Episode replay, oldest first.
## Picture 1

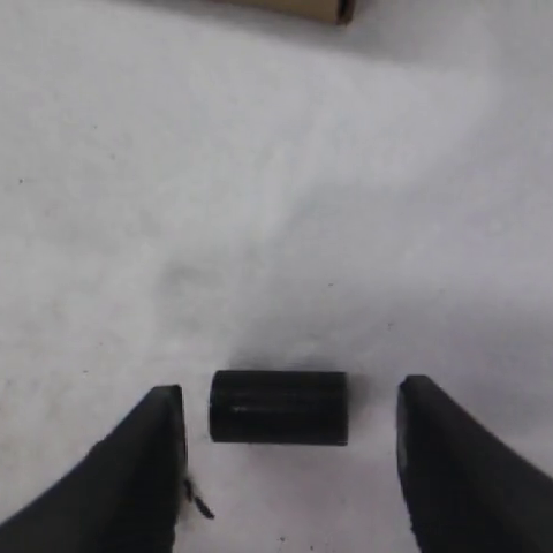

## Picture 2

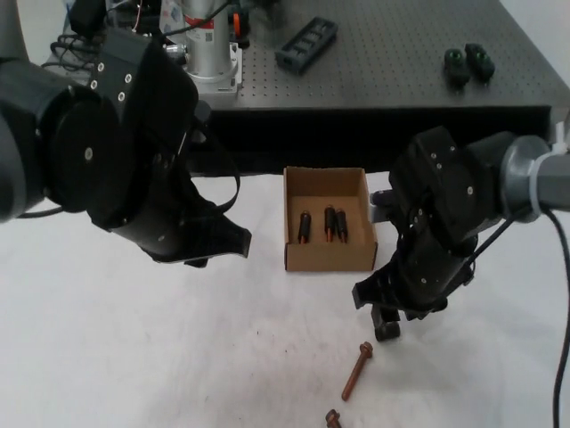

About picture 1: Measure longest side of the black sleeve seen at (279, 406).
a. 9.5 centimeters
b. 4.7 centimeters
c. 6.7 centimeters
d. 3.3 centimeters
d.
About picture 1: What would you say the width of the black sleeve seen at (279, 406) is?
1.7 centimeters
